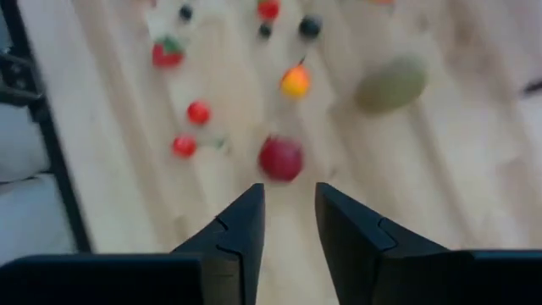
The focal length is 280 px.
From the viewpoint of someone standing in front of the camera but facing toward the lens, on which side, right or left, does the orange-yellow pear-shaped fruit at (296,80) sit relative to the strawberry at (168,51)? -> left
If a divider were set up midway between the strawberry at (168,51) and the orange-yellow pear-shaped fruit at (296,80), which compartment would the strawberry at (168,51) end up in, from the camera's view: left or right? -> left
